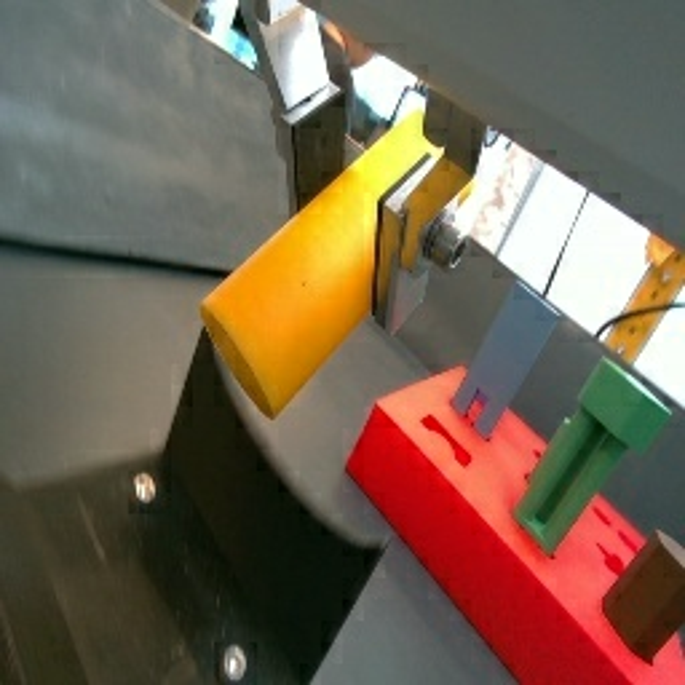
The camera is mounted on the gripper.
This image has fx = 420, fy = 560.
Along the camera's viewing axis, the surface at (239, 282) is 11.7 centimetres out.
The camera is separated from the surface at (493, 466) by 33.5 centimetres.
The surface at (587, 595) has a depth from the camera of 26.9 centimetres.
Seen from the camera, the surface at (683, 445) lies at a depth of 45.0 centimetres.
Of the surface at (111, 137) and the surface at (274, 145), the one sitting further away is the surface at (274, 145).
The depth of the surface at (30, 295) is 26.8 centimetres.
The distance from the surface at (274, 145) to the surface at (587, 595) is 48.1 centimetres.
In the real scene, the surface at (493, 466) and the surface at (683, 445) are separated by 27.8 centimetres, point to point.
